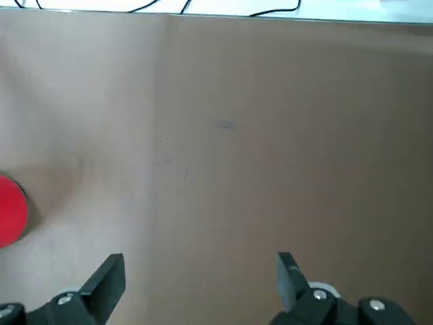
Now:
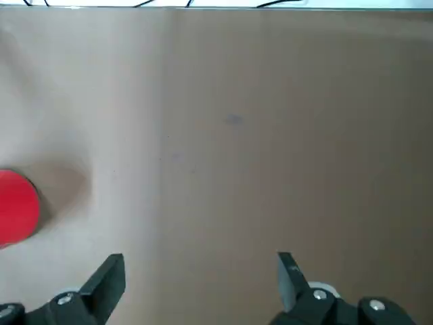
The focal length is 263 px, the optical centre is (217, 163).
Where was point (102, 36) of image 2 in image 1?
[96, 40]
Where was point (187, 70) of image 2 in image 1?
[180, 76]
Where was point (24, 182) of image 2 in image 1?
[12, 184]
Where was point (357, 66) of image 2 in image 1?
[346, 75]
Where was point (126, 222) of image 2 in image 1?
[116, 225]
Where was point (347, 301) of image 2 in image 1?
on the gripper
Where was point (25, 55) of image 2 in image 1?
[17, 57]
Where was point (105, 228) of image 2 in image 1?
[95, 232]
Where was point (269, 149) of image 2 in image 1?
[260, 154]
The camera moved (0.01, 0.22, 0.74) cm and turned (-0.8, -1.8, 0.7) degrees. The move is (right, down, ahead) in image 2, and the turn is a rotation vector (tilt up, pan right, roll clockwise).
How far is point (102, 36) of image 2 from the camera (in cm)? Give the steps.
Match in image 1: (96, 40)
Lens distortion: small
Without the rotation = (96, 40) rotated by (0.8, 1.8, -0.7) degrees = (104, 39)
Shift in y = 39 - 36 = 3 px, too small to triangulate
Depth by eye: about 62.3 cm
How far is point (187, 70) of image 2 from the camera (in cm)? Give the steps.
Match in image 1: (180, 76)
Lens distortion: small
Without the rotation = (180, 76) rotated by (0.8, 1.8, -0.7) degrees = (187, 73)
Shift in y = 73 - 70 = 3 px, too small to triangulate
Depth by eye: about 62.0 cm
